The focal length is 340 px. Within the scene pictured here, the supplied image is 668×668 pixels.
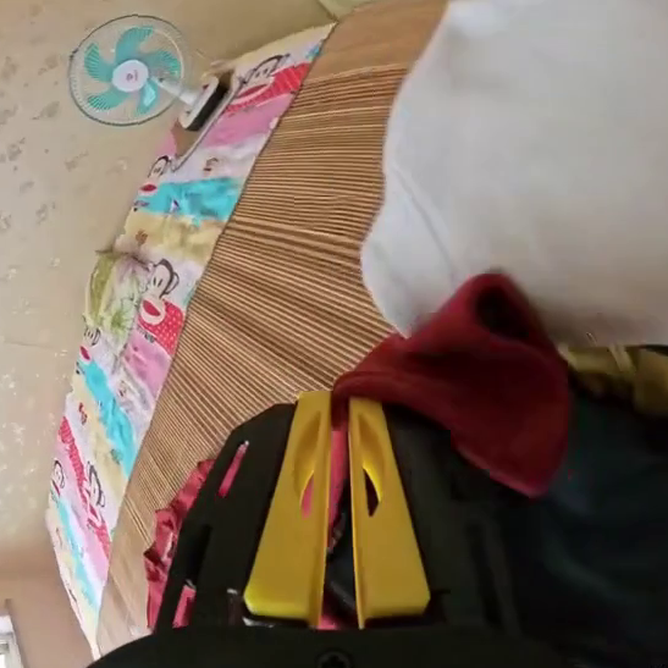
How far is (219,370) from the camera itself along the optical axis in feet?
1.809

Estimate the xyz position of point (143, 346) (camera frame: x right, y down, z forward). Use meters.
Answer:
(-0.464, 0.015, 0.764)

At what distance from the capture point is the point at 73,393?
3.533 feet

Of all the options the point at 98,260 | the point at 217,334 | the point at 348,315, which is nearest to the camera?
the point at 348,315

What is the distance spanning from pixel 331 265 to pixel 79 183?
1072mm

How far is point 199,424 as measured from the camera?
0.551 metres

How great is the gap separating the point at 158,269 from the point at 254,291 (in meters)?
0.421

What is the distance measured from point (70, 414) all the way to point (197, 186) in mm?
989

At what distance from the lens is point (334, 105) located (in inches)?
22.08

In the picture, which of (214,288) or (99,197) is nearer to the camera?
(214,288)

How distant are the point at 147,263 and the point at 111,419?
0.438 metres

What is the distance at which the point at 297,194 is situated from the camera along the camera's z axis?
0.551m

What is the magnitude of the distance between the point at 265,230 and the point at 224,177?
0.872 ft

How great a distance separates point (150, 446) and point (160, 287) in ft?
1.235

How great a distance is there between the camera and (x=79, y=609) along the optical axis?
77.7cm

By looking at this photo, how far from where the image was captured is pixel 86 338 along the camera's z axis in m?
1.096

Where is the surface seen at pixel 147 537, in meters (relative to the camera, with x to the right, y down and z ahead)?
(-0.406, 0.416, 0.575)

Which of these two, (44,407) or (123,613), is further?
(44,407)

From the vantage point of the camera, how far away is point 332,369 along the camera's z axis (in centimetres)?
41.3

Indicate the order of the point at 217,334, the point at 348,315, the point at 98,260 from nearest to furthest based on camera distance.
1. the point at 348,315
2. the point at 217,334
3. the point at 98,260

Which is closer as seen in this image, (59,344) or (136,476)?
(136,476)

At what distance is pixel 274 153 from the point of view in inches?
24.55

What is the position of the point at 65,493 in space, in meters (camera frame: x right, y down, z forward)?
(-1.066, 0.569, 0.991)
